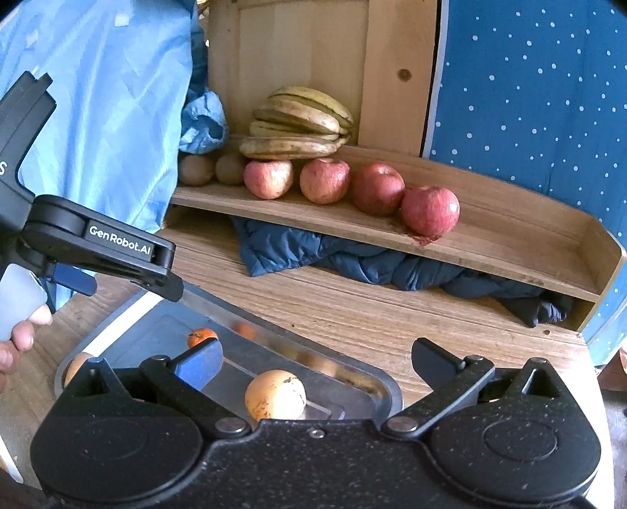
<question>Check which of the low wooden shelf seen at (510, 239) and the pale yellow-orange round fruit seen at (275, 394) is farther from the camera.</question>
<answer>low wooden shelf</answer>
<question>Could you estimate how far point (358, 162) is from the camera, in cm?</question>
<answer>37.6</answer>
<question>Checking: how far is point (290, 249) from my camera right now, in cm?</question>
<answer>35.9</answer>
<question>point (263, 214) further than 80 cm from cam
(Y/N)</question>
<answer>N</answer>
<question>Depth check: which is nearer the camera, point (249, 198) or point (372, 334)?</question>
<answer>point (372, 334)</answer>
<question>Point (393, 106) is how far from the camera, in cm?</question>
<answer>33.3</answer>
